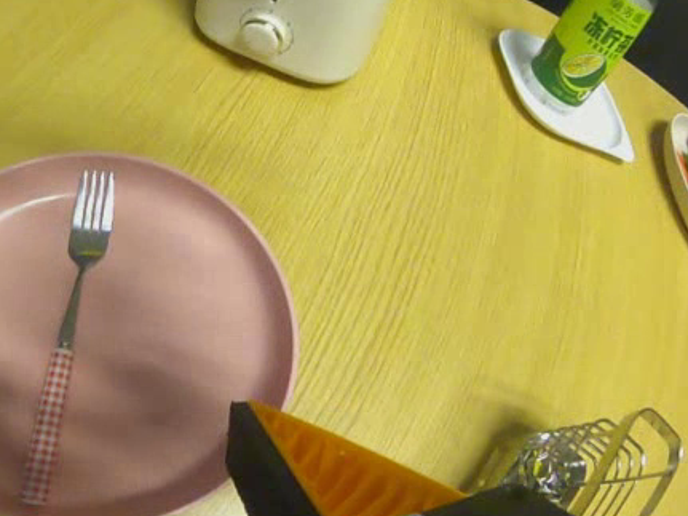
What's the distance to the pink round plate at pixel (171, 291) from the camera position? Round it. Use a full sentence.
The distance between the lens and the pink round plate at pixel (171, 291) is 25 cm.

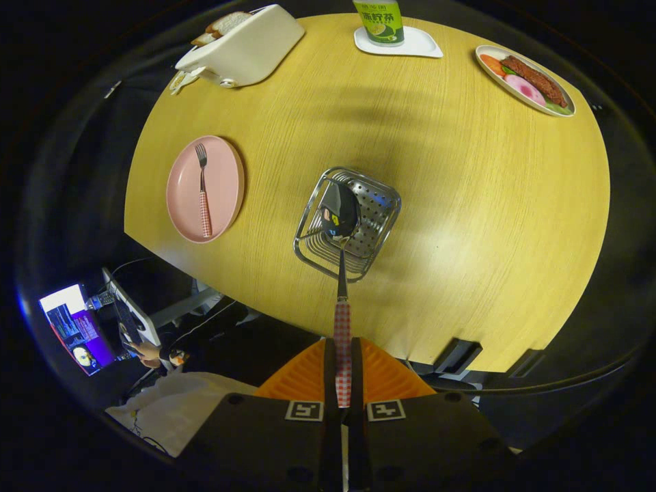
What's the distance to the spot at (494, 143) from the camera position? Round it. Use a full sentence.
The distance between the lens and the spot at (494, 143) is 21 cm.

